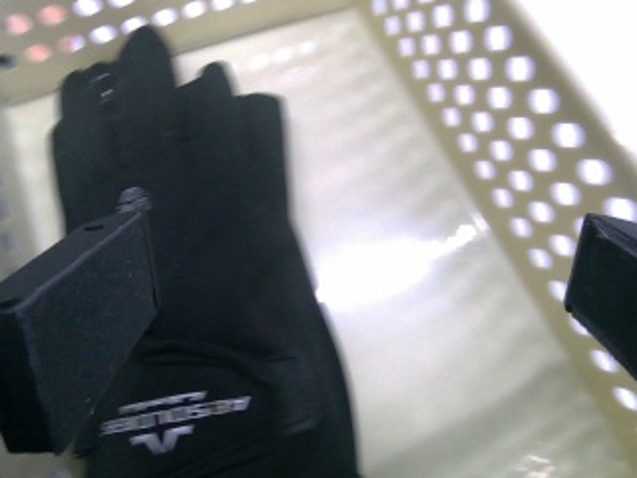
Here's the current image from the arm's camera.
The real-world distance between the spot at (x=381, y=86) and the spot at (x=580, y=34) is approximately 0.132m.
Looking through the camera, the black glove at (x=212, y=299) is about 0.155m away.
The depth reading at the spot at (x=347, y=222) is 0.197m.
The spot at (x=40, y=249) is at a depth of 0.187m.
